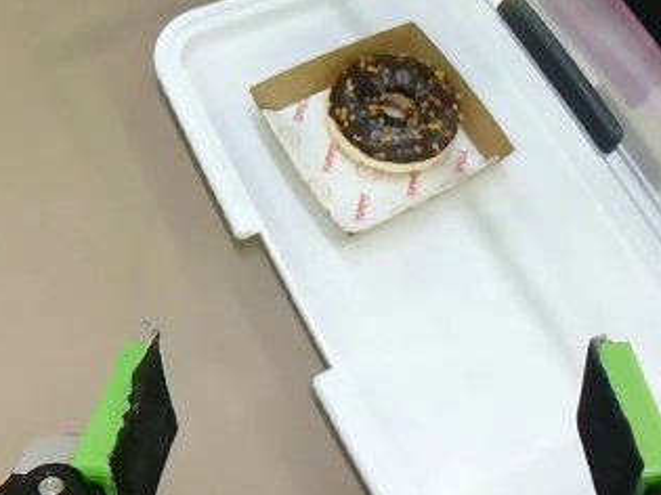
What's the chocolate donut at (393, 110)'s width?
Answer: Around 3.6 in.
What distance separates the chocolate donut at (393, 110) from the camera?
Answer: Around 20.7 in.
